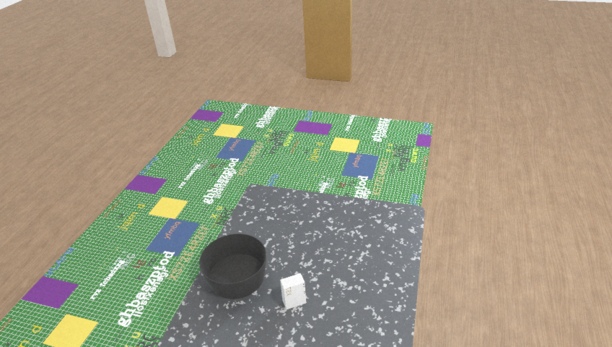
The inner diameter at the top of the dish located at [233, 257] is 12.4 centimetres.
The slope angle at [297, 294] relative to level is 90 deg.
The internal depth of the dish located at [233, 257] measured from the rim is 4.9 centimetres.
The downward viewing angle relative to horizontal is 37 deg.
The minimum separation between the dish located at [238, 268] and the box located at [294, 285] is 4.7 centimetres.
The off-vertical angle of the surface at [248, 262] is 90 deg.
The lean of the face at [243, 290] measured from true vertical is 11 deg.
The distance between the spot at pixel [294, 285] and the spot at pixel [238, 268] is 15.5 centimetres.
